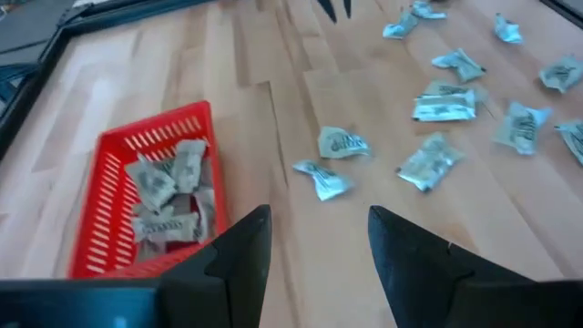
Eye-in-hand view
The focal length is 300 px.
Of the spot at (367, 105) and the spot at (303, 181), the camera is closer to the spot at (303, 181).
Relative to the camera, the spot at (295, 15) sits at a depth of 18.0 inches.
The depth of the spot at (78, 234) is 8.6 inches.
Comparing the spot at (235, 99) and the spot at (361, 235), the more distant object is the spot at (235, 99).
